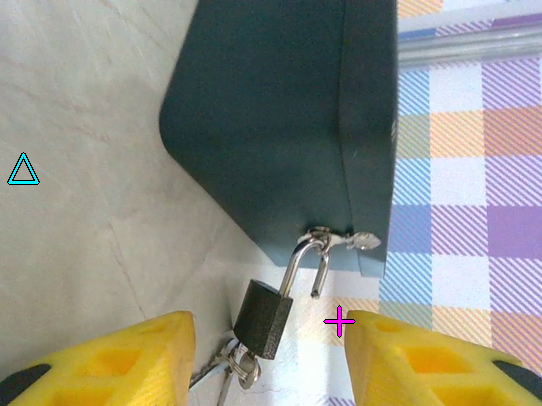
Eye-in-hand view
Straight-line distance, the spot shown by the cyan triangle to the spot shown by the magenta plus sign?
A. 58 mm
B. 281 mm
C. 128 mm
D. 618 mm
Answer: D
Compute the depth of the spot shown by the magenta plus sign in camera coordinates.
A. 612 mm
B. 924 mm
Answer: A
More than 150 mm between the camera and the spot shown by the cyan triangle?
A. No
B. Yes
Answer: A
